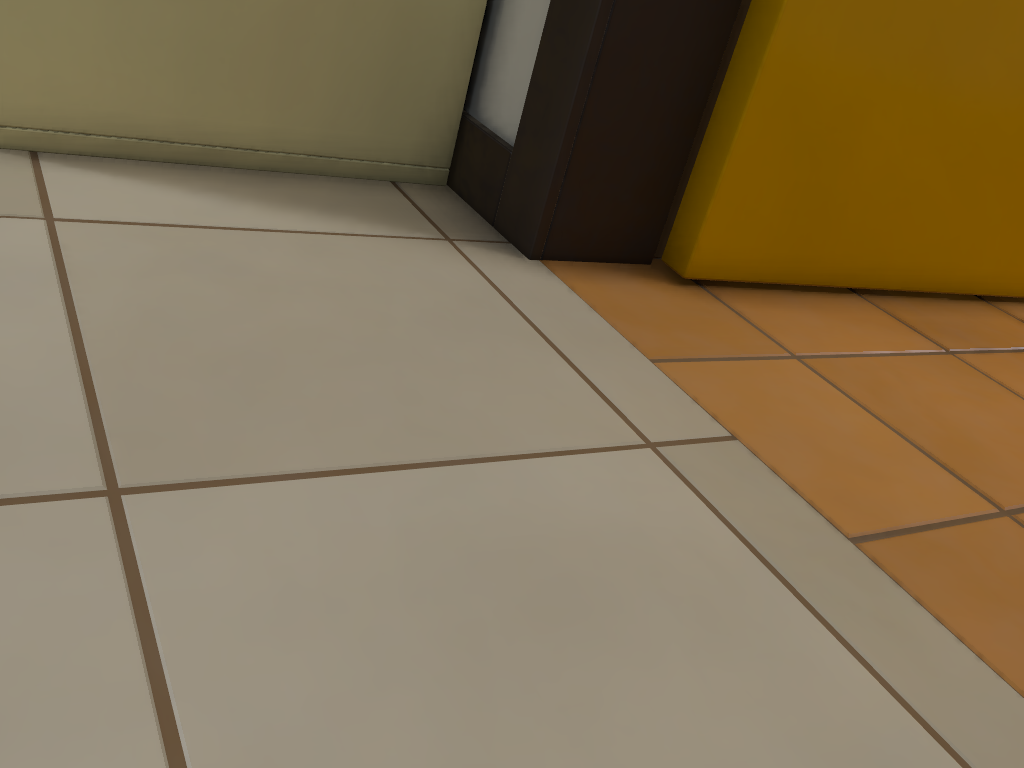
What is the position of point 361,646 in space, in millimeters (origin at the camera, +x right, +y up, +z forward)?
(-59, -102, 362)

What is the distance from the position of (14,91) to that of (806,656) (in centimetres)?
66.2

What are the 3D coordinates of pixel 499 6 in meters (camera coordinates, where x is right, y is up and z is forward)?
(-0.011, 0.337, 0.828)

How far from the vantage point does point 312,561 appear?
15.62 inches

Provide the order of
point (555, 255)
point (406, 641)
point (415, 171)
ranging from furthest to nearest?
point (415, 171) → point (555, 255) → point (406, 641)

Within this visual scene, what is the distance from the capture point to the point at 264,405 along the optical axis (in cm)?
49.1

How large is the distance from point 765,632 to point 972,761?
0.317 feet

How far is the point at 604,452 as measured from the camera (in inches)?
21.11

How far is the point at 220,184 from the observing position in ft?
2.470

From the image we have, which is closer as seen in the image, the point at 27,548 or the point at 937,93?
the point at 27,548

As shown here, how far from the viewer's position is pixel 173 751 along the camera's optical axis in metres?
0.304

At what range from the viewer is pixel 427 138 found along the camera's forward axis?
86.1 cm

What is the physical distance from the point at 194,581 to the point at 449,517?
124 mm

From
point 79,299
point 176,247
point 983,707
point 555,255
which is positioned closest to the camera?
point 983,707

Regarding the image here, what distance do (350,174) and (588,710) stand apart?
0.604 meters

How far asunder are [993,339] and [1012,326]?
0.246ft

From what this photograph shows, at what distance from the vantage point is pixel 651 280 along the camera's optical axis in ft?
2.653

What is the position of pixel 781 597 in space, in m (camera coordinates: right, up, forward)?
(0.133, -0.105, 0.458)

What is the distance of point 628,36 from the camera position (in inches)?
27.86

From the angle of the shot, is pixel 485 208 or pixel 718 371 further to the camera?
pixel 485 208

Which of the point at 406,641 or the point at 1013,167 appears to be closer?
the point at 406,641

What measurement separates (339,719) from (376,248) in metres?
0.449

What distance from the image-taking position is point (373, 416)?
50.8cm
